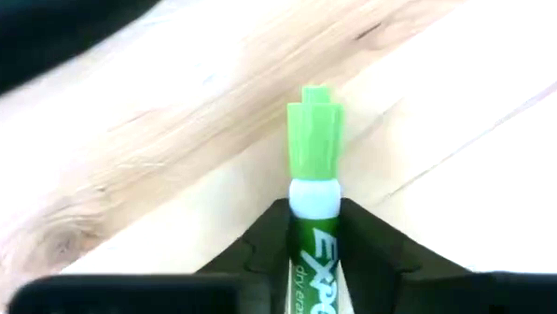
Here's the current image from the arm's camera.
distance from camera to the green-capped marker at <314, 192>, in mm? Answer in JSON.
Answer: {"estimate_mm": 85}
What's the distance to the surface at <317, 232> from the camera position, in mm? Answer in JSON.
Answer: {"estimate_mm": 86}
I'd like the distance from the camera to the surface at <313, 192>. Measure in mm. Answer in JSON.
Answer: {"estimate_mm": 85}
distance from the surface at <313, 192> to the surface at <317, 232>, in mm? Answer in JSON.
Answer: {"estimate_mm": 12}
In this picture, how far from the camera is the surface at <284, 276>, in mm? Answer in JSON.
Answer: {"estimate_mm": 78}
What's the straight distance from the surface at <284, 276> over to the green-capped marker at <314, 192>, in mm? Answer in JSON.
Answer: {"estimate_mm": 24}
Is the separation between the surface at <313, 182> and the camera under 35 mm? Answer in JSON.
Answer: {"estimate": false}
